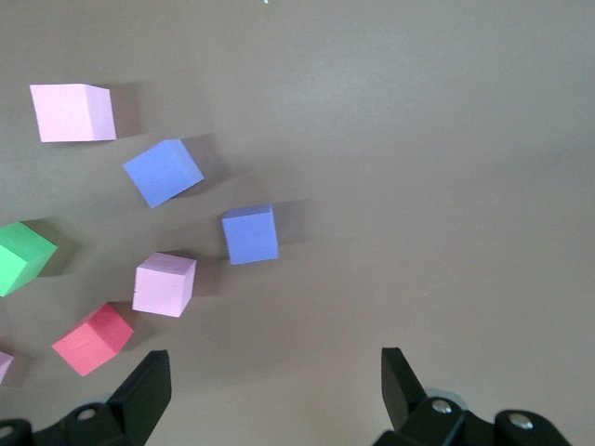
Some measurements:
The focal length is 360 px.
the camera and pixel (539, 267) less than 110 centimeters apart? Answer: Yep
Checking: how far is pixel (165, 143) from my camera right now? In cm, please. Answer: About 41.4 centimeters
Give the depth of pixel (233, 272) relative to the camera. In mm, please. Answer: About 521 millimeters
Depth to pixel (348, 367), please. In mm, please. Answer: About 568 millimeters
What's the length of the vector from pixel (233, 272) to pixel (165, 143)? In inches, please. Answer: About 8.0 inches
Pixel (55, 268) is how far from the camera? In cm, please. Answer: About 50.8 centimeters
